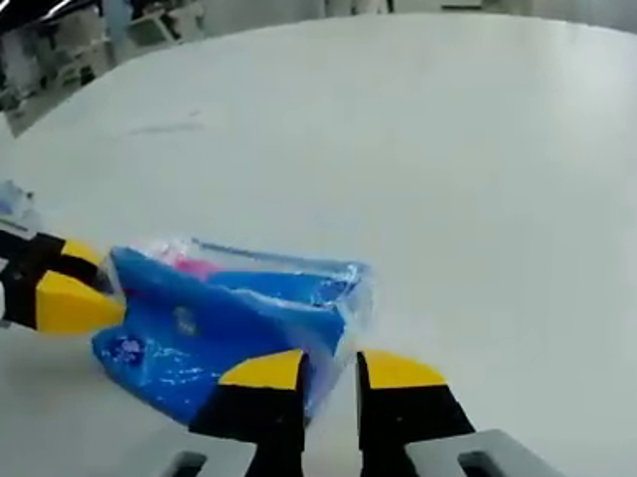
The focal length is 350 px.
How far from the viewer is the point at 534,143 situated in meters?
0.25

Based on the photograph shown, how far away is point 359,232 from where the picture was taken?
0.704ft

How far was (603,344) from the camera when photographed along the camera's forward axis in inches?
4.91

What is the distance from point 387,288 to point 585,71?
1.518 ft

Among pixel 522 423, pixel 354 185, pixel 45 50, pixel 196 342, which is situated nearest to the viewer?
pixel 522 423

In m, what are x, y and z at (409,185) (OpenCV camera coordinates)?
(0.064, -0.037, 0.239)

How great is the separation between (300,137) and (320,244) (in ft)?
0.46

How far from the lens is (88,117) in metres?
0.56

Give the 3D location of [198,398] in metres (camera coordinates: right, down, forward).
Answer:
(-0.055, 0.076, 0.144)

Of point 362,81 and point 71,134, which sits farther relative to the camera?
point 71,134

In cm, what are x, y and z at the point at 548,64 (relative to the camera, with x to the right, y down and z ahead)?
(33.6, -23.9, 37.6)

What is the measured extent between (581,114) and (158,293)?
0.40 metres

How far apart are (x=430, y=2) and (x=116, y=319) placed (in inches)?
120.77

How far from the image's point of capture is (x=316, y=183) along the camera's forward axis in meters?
0.26

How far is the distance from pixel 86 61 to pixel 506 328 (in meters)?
4.99

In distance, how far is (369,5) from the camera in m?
2.14

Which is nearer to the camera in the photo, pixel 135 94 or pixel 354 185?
pixel 354 185

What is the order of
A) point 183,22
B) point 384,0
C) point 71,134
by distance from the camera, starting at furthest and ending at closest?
point 183,22 > point 384,0 > point 71,134

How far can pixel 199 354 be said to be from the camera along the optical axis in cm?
15.9

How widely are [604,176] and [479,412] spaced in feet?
0.70

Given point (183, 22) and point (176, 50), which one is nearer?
point (176, 50)

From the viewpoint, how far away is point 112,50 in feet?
9.91

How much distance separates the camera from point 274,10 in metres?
0.96
